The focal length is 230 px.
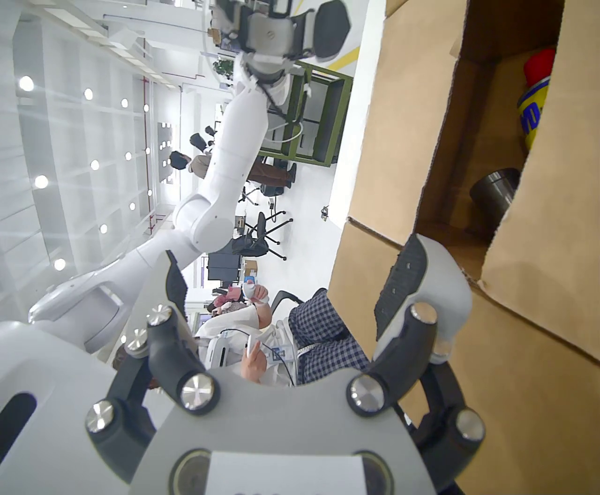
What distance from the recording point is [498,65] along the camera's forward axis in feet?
0.673

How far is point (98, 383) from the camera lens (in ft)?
0.815

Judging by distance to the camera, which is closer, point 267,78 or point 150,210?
point 267,78

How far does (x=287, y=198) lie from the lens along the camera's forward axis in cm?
335.3

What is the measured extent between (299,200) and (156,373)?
9.284 ft

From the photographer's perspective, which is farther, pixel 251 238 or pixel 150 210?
pixel 150 210

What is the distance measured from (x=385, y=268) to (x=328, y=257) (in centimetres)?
179.0

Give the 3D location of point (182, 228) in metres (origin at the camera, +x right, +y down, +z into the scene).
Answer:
(-0.219, -0.024, 0.449)

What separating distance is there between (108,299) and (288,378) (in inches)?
26.78

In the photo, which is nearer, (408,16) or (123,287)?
(408,16)

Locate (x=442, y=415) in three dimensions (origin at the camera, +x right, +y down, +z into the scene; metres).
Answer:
(0.047, 0.053, 0.063)

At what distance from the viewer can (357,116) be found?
1.903 feet

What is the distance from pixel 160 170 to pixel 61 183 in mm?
2416

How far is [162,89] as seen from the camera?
540.8 cm

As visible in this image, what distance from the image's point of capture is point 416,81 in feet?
0.610

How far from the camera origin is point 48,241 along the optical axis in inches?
141.59

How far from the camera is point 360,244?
0.261 metres

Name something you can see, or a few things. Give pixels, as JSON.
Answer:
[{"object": "dark metal cylinder", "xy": [496, 189]}]
